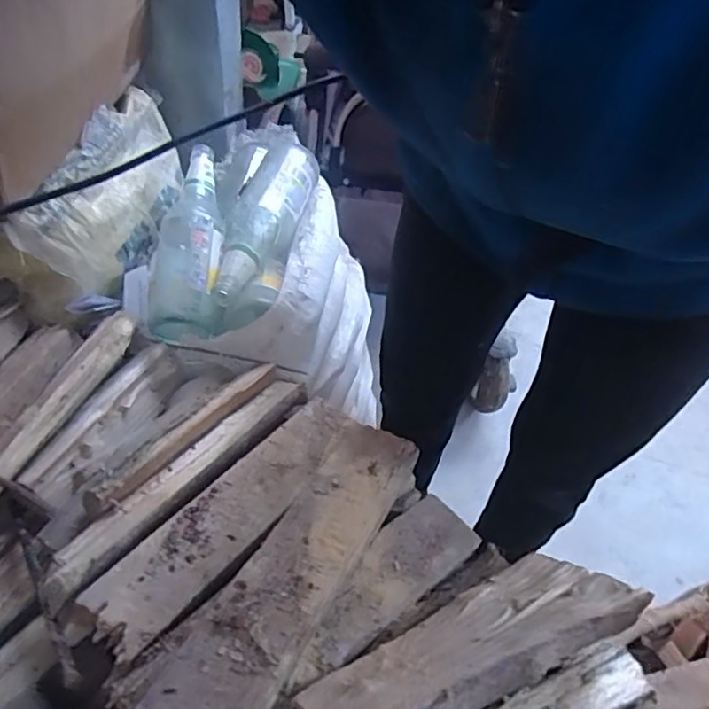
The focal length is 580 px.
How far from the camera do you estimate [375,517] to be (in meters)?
0.459

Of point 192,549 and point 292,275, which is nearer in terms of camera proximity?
point 192,549

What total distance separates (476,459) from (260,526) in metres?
0.833

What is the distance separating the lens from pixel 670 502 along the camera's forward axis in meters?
1.188

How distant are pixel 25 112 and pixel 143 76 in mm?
303

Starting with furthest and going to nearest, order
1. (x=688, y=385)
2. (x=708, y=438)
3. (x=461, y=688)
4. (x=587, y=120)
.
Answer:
(x=708, y=438) > (x=688, y=385) > (x=461, y=688) > (x=587, y=120)

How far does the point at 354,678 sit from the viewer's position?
1.228ft

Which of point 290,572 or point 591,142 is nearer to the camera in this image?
point 591,142

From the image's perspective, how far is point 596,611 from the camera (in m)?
0.406

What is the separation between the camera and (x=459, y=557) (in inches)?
19.55

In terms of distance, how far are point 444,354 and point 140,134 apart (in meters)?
0.470

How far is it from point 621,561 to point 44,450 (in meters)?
1.042

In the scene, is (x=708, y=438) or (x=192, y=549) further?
(x=708, y=438)

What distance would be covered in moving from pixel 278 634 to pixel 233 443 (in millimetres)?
198

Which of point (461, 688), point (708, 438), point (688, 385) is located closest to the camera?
point (461, 688)

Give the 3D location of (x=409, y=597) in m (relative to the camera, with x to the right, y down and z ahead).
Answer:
(0.043, 0.195, 0.455)

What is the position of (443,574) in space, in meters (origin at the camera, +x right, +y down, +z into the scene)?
(0.073, 0.185, 0.480)

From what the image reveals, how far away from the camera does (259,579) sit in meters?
0.390

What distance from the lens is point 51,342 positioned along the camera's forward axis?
563 mm

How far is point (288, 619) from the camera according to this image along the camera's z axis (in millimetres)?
375

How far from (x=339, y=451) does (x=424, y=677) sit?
0.620 ft

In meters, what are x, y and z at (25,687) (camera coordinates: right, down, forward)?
(-0.242, 0.245, 0.403)

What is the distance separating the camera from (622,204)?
228 mm
